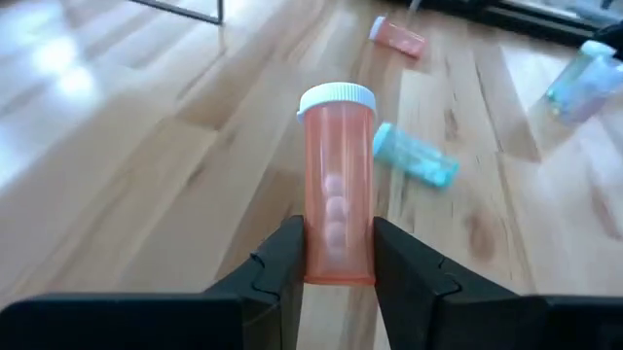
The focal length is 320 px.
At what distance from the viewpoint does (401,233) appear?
3.56 inches

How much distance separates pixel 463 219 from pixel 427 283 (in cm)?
17.4

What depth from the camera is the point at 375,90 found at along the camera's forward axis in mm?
300

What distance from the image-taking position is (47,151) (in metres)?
0.198

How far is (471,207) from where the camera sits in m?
0.225

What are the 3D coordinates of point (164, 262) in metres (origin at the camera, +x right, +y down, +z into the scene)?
(-0.079, 0.045, 0.166)

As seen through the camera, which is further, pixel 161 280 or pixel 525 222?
pixel 525 222

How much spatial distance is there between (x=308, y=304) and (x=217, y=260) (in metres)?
0.055

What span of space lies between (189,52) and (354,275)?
0.279 m

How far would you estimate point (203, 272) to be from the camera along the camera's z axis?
0.545ft

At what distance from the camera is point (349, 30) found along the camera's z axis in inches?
14.82

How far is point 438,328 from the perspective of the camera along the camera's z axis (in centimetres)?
6.1

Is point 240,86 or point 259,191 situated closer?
point 259,191

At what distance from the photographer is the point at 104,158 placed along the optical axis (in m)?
0.201

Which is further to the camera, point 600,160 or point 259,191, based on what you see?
point 600,160

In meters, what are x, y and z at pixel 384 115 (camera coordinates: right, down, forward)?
(0.063, -0.055, 0.279)

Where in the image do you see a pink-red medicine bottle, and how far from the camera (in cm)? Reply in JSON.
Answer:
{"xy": [338, 185], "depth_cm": 9.9}

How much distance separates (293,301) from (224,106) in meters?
0.212
